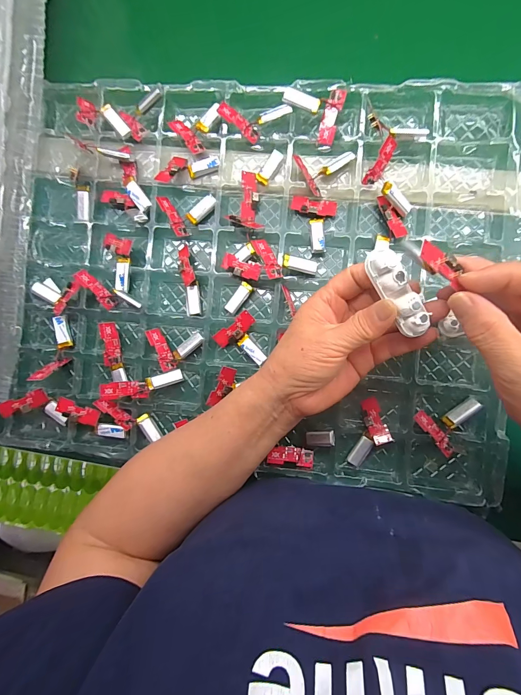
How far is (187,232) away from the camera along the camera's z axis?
34.0 cm

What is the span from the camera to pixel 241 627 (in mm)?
182

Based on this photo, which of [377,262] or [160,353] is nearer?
[377,262]

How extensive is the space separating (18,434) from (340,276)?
1.152 ft

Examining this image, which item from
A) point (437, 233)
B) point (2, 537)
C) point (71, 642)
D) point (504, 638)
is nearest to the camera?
point (504, 638)

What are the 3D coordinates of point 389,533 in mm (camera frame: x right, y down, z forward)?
(94, 134, 227)

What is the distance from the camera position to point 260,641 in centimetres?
17.7

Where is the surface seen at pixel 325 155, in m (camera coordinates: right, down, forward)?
(0.065, -0.186, 0.320)

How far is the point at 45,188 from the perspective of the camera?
0.36 m

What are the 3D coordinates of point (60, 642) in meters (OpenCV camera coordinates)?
(-0.121, 0.181, 0.204)

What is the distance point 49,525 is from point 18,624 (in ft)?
0.70

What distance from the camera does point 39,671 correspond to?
0.19m

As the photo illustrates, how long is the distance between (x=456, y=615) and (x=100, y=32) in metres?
0.71

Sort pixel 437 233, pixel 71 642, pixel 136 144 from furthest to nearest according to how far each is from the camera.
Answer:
pixel 136 144
pixel 437 233
pixel 71 642

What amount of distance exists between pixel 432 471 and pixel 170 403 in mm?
260

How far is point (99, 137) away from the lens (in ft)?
1.14

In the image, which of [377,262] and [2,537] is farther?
[2,537]

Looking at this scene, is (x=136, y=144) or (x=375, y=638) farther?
(x=136, y=144)

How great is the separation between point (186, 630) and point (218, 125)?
1.348 feet

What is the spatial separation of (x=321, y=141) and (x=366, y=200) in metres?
0.07

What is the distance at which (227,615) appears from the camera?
0.19m

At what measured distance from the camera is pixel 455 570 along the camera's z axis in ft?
0.66

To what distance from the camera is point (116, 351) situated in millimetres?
346
